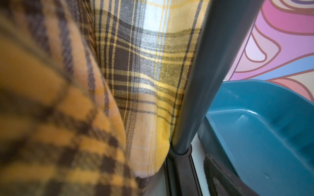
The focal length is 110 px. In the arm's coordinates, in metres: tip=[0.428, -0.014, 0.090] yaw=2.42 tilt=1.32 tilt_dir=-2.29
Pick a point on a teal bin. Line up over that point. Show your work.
Teal bin: at (263, 127)
Where the gripper would land: (151, 184)
Gap right in the image ≈ 0.205 m
Gap up in the image ≈ 0.083 m
Image right, in the arm's axes = (cos(yaw), sin(yaw)) = (cos(2.42), sin(2.42)) = (-0.751, 0.661)
Image up, in the arm's axes = (-sin(yaw), cos(yaw)) = (-0.661, -0.751)
Move = gap right * image right + gap up * image up = 0.205 * (-0.751, 0.661) + 0.083 * (-0.661, -0.751) = (-0.209, 0.073) m
Goal = tip + move = (0.428, -0.014) + (-0.209, 0.073) = (0.219, 0.059) m
Distance to move = sqrt((-0.209)^2 + 0.073^2) = 0.221 m
Lined up already (within 0.02 m)? 0.221 >= 0.02, so no
